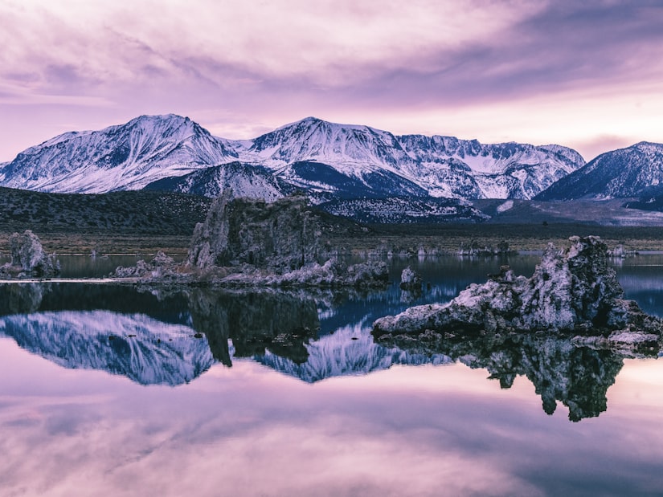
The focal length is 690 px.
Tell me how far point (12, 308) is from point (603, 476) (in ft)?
155

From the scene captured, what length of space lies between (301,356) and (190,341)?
7.68 m

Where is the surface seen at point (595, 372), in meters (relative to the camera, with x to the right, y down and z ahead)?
(11.49, 5.42, 30.55)

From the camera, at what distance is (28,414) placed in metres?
24.0

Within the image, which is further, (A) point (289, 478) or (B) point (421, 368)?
(B) point (421, 368)

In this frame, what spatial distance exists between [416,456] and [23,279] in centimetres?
6840

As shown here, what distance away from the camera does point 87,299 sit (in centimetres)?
5913

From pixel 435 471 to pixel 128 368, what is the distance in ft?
60.8

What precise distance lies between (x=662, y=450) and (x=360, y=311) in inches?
1294

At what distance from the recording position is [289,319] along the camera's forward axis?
47833 millimetres

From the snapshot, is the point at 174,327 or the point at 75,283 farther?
the point at 75,283

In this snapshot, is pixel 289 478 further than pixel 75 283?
No

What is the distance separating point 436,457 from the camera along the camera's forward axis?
19.7 metres

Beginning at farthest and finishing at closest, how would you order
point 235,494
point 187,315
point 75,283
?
point 75,283 → point 187,315 → point 235,494

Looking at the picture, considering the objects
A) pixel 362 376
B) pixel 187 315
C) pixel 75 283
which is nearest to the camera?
pixel 362 376

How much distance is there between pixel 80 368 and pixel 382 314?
937 inches

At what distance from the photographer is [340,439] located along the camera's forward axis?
833 inches

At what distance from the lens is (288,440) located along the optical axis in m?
21.1

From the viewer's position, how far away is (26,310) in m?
52.4

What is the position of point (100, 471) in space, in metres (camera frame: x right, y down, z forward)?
(-6.15, 5.94, 18.20)

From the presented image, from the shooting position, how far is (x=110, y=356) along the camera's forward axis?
117 feet

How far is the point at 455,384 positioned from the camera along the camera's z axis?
28.6 m

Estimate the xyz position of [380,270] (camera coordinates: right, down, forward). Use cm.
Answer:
(546, 243, 7756)
